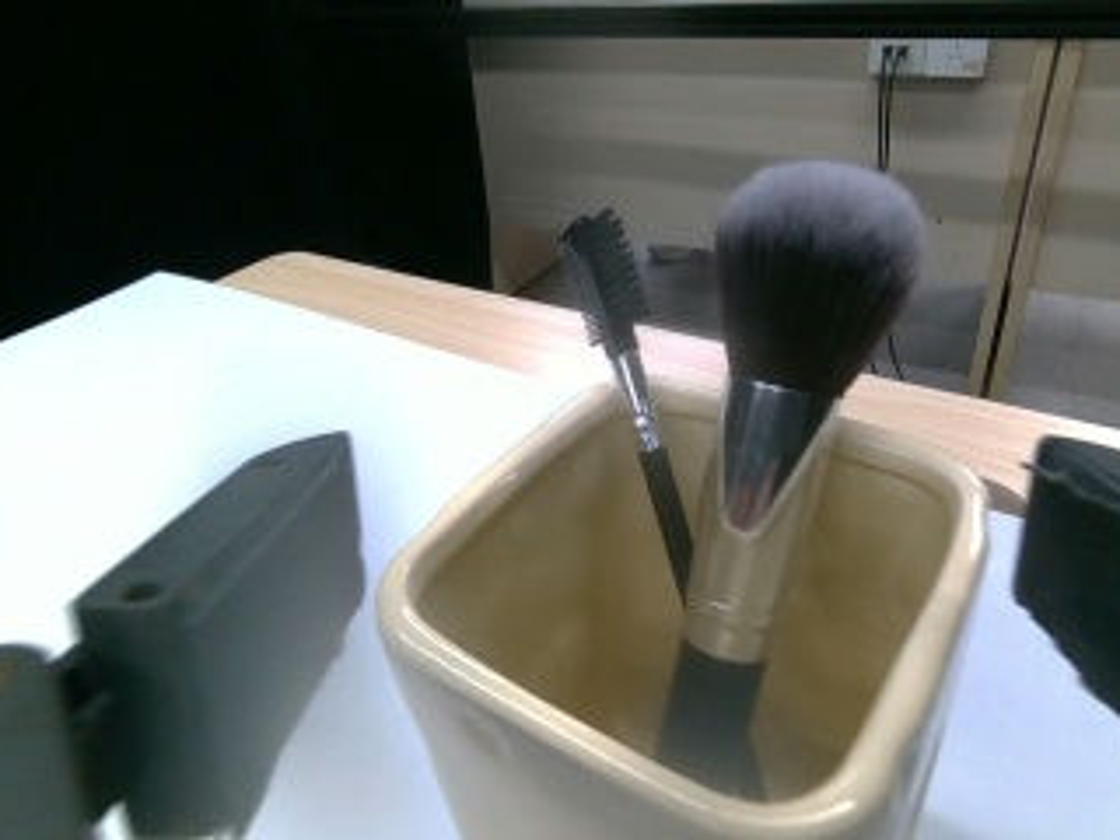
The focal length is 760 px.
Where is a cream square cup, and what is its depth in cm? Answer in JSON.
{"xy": [530, 603], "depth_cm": 15.5}
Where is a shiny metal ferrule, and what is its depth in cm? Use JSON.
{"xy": [775, 425], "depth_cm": 12.9}
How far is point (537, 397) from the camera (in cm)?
36.0
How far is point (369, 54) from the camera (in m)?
1.08
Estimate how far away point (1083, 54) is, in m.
1.08
